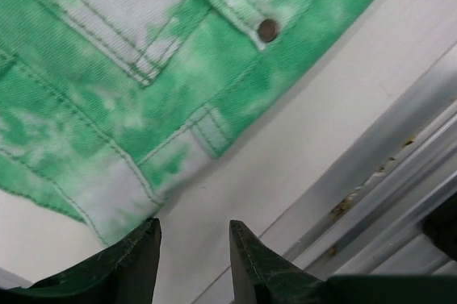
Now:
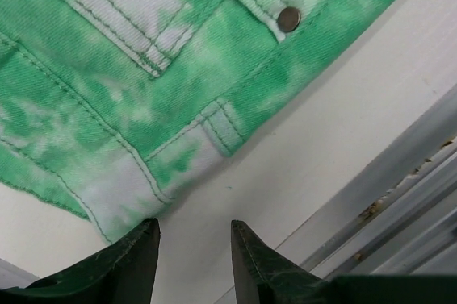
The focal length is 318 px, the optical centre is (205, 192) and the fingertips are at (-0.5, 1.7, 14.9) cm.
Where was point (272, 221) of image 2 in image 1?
[253, 216]
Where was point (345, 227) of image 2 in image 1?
[318, 223]
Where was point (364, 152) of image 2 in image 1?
[332, 151]
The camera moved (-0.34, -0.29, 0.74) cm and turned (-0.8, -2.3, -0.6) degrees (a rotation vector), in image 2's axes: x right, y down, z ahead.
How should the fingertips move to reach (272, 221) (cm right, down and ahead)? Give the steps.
In image 1: (253, 216)
Lens distortion: small
With the camera's turn undone = (253, 216) rotated by (0.8, 2.3, 0.6) degrees = (266, 212)
Shift in y = 212 - 221 = -9 px, too small to triangulate
Depth by eye ~ 15.6 cm
Right of the camera = (x - centre x) * depth / focal length = (272 - 205) * 15.6 / 318 = 3.3 cm
Down from the camera = (y - centre y) * depth / focal length = (221 - 192) * 15.6 / 318 = 1.4 cm
From the fingertips = (right, down, depth) - fingertips = (3.3, 1.4, 15.6) - (-0.5, 1.7, 14.9) = (3.8, -0.3, 0.7) cm
Between the fingers? maybe
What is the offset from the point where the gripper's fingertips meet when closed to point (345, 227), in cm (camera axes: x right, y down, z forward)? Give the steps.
In image 1: (318, 223)
Lens distortion: small
With the camera's turn undone = (318, 223) rotated by (0.8, 2.3, 0.6) degrees = (332, 220)
Shift in x = 332 - 345 = -13 px
Pixels from centre = 332 - 205 = 127 px
Depth = (focal length * move right - pixels from centre * move ahead) / shift = (318 * (-0.34) - 127 * 0.74) / (-13) = (-108.12 - 93.98) / (-13) = -202.1 / (-13) = 15.5 cm
Right of the camera = (x - centre x) * depth / focal length = (345 - 205) * 15.5 / 318 = 6.8 cm
Down from the camera = (y - centre y) * depth / focal length = (227 - 192) * 15.5 / 318 = 1.7 cm
From the fingertips = (right, down, depth) - fingertips = (6.8, 1.7, 15.5) - (-0.5, 1.7, 14.9) = (7.3, 0.0, 0.6) cm
Between the fingers? no
